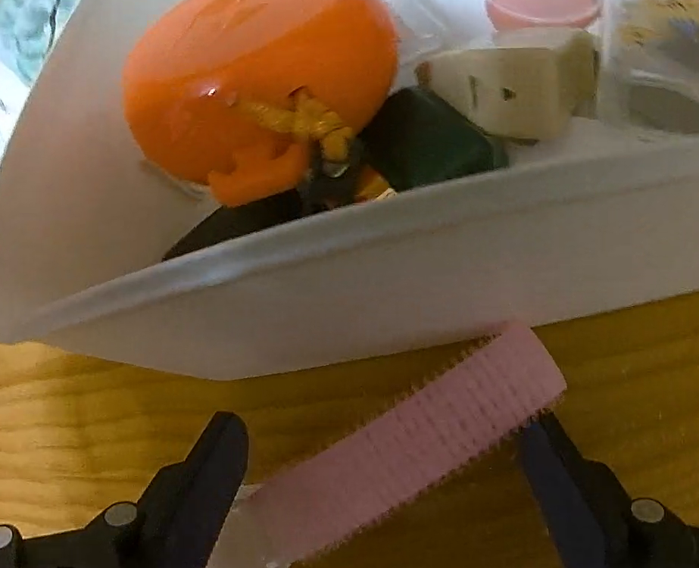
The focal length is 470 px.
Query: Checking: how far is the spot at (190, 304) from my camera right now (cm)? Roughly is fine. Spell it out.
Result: seven centimetres
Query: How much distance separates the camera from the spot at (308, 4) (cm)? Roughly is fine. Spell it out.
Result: nine centimetres
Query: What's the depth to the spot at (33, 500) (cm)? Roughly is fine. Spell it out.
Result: sixteen centimetres
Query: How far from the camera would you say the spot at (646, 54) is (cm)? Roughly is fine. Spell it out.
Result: nine centimetres
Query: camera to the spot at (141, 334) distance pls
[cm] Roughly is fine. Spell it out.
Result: eight centimetres
